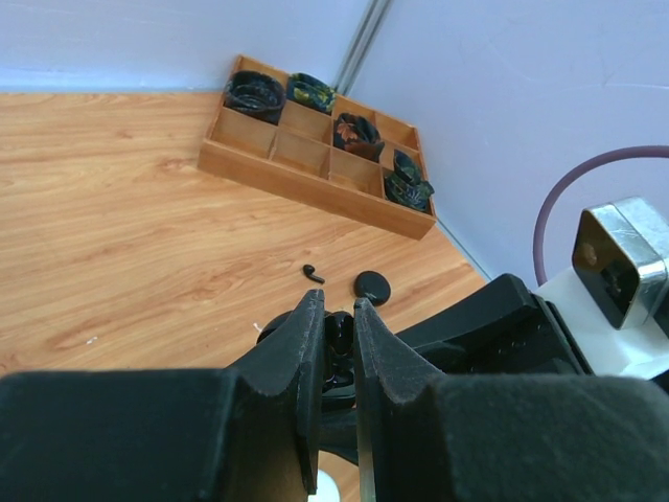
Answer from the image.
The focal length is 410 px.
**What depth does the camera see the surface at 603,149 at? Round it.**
Approx. 57 centimeters

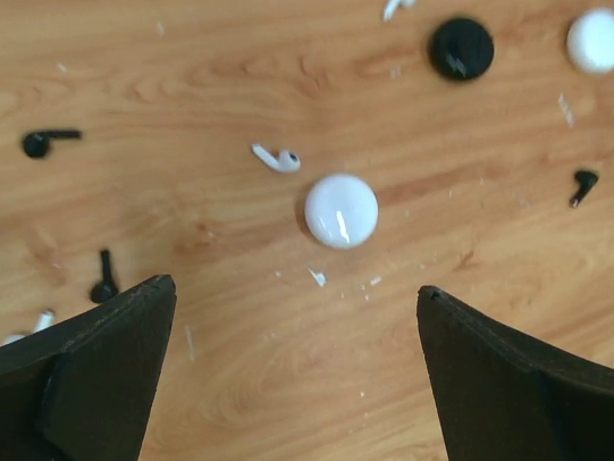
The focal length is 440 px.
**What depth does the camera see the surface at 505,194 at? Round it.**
Approx. 35 centimeters

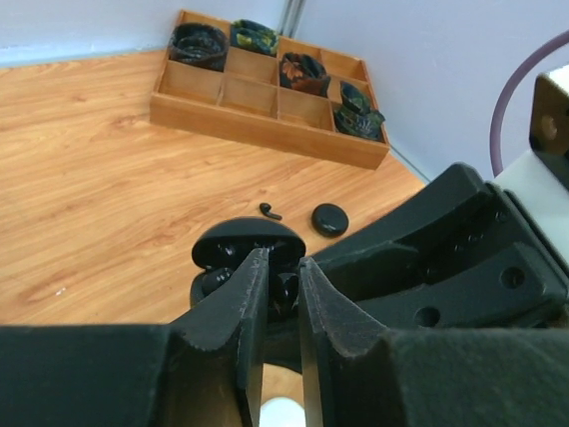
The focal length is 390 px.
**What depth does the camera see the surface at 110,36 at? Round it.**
Approx. 62 centimeters

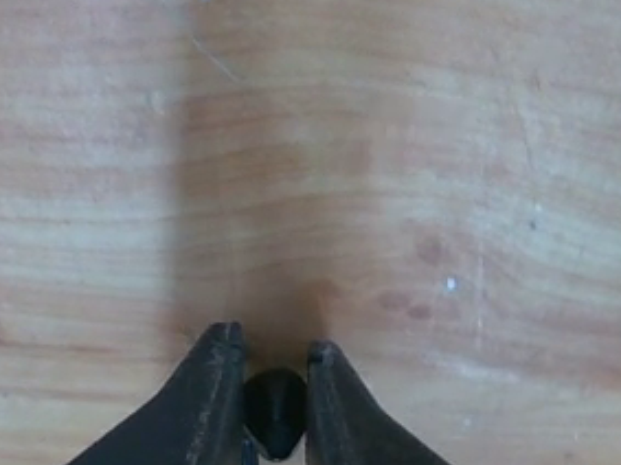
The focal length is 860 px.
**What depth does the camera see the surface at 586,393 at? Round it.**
Approx. 16 centimeters

